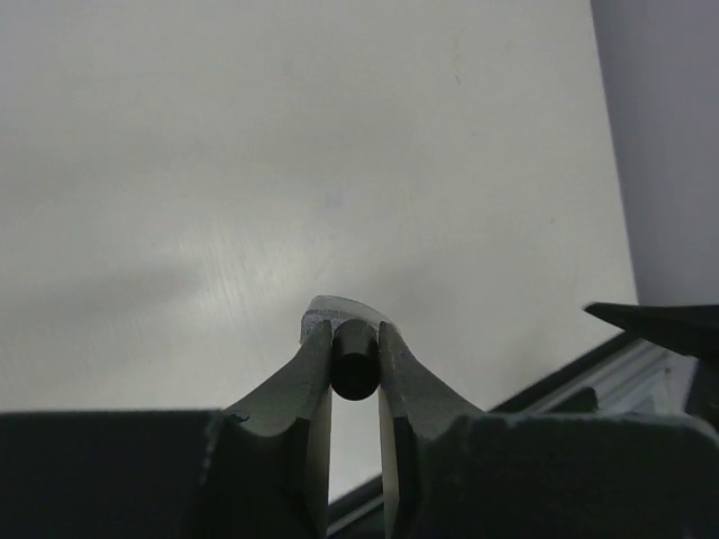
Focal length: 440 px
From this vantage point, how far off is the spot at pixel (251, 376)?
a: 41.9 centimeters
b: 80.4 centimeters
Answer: a
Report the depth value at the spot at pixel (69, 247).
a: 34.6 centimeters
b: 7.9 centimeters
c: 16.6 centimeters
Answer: a
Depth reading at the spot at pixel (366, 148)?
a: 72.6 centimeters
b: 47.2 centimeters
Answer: b
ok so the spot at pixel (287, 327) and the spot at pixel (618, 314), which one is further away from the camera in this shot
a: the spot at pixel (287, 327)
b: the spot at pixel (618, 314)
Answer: a
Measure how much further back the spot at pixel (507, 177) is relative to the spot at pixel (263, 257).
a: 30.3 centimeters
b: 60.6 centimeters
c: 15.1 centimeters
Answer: c
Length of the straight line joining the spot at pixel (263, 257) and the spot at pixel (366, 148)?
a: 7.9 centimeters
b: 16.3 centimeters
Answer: b
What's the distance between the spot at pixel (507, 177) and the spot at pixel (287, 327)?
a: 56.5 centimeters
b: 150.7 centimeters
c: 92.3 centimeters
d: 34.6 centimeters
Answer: d
